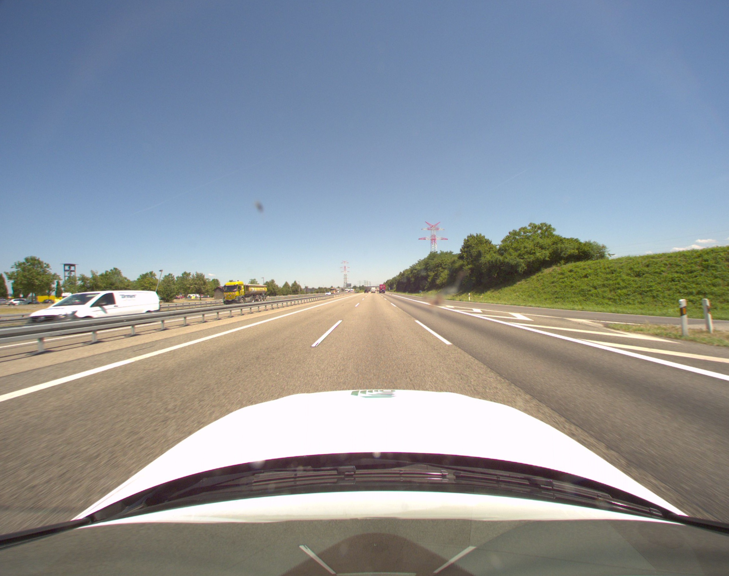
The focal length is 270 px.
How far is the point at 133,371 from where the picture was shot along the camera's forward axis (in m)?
5.30

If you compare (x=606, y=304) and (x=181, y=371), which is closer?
(x=181, y=371)

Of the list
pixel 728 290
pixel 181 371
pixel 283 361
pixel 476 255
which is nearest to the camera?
pixel 181 371

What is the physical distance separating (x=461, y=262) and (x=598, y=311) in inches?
1297

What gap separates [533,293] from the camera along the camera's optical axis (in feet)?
94.9

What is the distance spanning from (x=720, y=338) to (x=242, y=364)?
12259 millimetres

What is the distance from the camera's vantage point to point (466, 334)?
931cm

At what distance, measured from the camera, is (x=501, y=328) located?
34.0ft

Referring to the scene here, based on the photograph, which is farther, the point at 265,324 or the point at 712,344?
the point at 265,324

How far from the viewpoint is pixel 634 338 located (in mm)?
8071

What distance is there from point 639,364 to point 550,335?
3.88m

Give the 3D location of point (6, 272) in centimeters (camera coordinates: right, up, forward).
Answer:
(-7019, 262, 5275)

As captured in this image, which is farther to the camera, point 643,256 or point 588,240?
point 588,240

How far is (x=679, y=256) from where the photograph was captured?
20723mm

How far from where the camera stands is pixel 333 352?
6766 mm

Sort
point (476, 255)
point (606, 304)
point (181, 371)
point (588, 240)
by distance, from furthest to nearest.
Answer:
1. point (476, 255)
2. point (588, 240)
3. point (606, 304)
4. point (181, 371)

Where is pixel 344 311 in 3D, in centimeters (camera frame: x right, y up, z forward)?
(-180, -181, 1958)

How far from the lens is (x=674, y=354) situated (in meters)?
6.16

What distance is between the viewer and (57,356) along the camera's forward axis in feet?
21.9

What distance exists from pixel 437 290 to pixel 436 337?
2207 inches

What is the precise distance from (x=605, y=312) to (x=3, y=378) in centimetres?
2528

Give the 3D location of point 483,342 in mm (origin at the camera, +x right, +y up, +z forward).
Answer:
(3262, -1579, 7796)

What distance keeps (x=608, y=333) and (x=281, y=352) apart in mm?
10482
